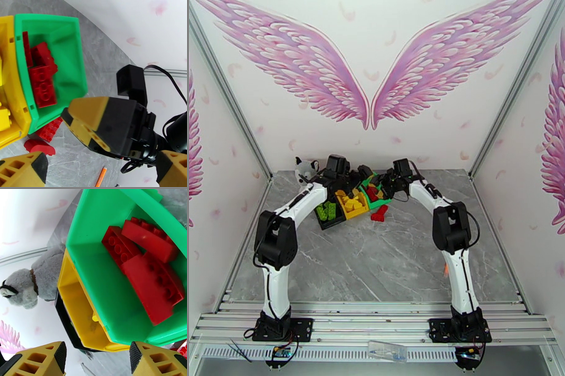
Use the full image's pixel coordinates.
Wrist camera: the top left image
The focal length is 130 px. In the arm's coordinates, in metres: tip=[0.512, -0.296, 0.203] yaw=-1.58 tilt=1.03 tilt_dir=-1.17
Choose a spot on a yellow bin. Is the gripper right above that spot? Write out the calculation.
Yellow bin: pixel (17, 101)
Going straight down, the gripper lands at: (31, 125)
Error right in the picture ≈ -0.017 m
Error up in the picture ≈ 0.035 m
Picture right, in the arm's axes = (cos(yaw), sin(yaw)) = (cos(-1.58), sin(-1.58)) = (-0.009, -1.000)
Picture up, in the arm's axes = (-sin(yaw), cos(yaw)) = (1.000, -0.009)
Move = error right * picture right + error up * picture up = -0.017 * (-0.009, -1.000) + 0.035 * (1.000, -0.009) = (0.035, 0.017) m
New position = tip + move = (0.512, -0.296) + (0.035, 0.017) = (0.547, -0.279) m
Length of the move = sqrt(0.035^2 + 0.017^2) = 0.039 m
Lined up (within 0.02 m)? 0.039 >= 0.02, so no
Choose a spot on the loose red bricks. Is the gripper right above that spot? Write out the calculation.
Loose red bricks: pixel (49, 129)
Going straight down, the gripper lands at: (31, 125)
Error right in the picture ≈ 0.062 m
Error up in the picture ≈ -0.035 m
Picture right, in the arm's axes = (cos(yaw), sin(yaw)) = (cos(-1.58), sin(-1.58)) = (-0.009, -1.000)
Picture up, in the arm's axes = (-sin(yaw), cos(yaw)) = (1.000, -0.009)
Move = error right * picture right + error up * picture up = 0.062 * (-0.009, -1.000) + (-0.035) * (1.000, -0.009) = (-0.036, -0.062) m
New position = tip + move = (0.512, -0.296) + (-0.036, -0.062) = (0.476, -0.358) m
Length of the move = sqrt((-0.036)^2 + (-0.062)^2) = 0.072 m
Lined up (within 0.02 m)? 0.072 >= 0.02, so no
